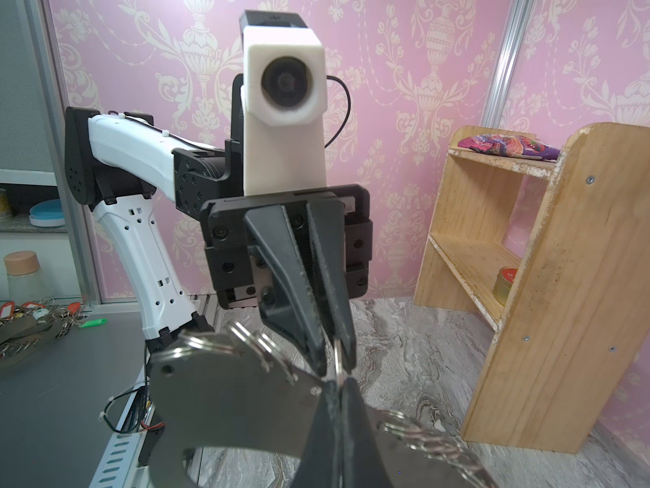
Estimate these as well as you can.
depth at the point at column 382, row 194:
78.8 centimetres
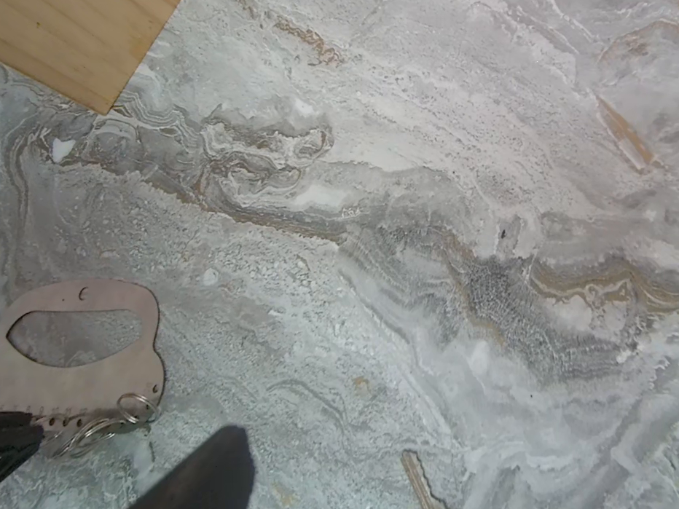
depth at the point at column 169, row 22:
42.3 centimetres
